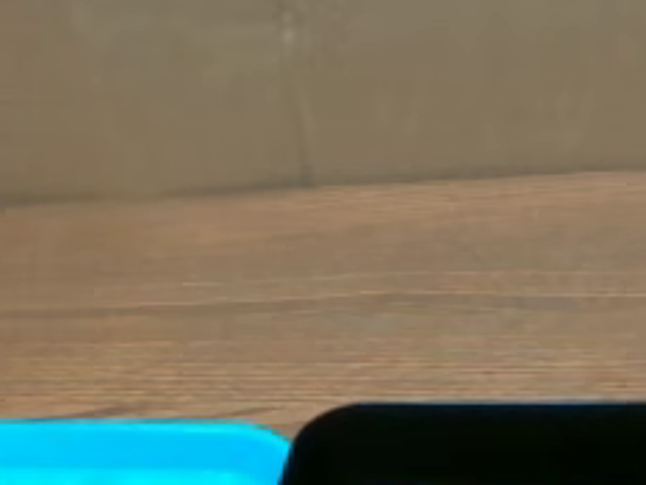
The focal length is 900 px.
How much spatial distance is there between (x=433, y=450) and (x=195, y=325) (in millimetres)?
201

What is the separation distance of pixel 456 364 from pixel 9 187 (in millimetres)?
439

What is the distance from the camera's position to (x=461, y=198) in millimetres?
608

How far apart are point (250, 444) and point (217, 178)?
0.330 m

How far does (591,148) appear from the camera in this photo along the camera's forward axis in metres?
0.611

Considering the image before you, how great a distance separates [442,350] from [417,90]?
22.7 cm

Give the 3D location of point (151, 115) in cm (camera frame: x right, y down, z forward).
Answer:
(-12.6, -9.4, 66.4)

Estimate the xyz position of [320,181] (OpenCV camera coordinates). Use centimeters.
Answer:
(-0.1, -4.5, 66.5)

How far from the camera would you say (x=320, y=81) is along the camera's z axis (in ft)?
2.048

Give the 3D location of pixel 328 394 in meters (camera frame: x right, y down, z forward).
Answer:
(0.003, 0.073, 0.434)

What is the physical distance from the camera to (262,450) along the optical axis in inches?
14.95

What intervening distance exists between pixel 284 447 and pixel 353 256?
20.1 cm

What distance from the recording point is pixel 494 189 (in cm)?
60.8

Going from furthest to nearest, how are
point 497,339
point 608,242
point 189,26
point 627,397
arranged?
point 189,26
point 608,242
point 497,339
point 627,397

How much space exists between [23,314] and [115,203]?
0.156 meters

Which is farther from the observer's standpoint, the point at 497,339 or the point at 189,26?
the point at 189,26

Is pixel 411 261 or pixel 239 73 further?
pixel 239 73

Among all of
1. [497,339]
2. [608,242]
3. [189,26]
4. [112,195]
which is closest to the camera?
[497,339]

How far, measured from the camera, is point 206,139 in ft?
2.185

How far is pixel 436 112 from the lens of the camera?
2.029ft

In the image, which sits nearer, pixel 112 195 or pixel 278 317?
pixel 278 317

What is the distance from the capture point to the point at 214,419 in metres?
0.430

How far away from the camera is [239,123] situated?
653mm
